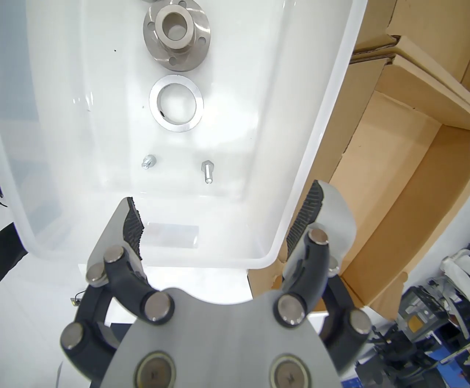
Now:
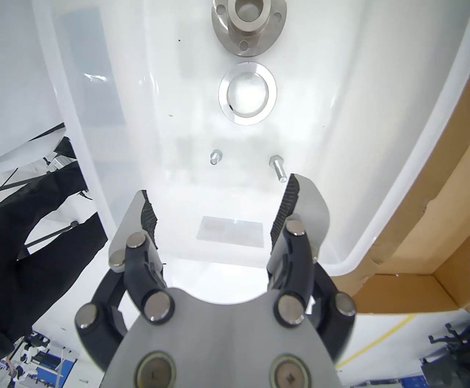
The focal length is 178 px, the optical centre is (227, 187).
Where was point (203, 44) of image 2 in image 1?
[136, 54]
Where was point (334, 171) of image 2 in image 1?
[259, 177]
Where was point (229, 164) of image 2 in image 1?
[163, 168]
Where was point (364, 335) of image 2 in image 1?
hidden
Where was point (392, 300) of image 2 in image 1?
hidden
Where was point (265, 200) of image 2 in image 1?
[200, 205]
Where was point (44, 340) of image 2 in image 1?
out of view
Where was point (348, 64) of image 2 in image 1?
[263, 88]
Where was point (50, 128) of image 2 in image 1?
out of view
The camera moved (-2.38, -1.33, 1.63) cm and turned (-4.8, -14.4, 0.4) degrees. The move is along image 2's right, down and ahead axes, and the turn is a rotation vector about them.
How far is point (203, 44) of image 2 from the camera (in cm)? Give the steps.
Match in image 1: (136, 54)
Lens distortion: too large to triangulate
Estimated depth ≈ 14.3 cm
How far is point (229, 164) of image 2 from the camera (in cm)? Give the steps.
Match in image 1: (163, 168)
Lens distortion: small
Without the rotation = (163, 168) rotated by (4.8, 14.4, -0.4) degrees = (210, 154)
Shift in x = 210 - 229 = -19 px
Pixels from centre = 210 - 227 = -17 px
Depth = (focal length × move right - pixels from centre × move ahead) / shift = (178 × (-2.38) - (-17) × 1.63) / (-19) = (-423.64 - (-27.71)) / (-19) = -395.93 / (-19) = 20.8 cm
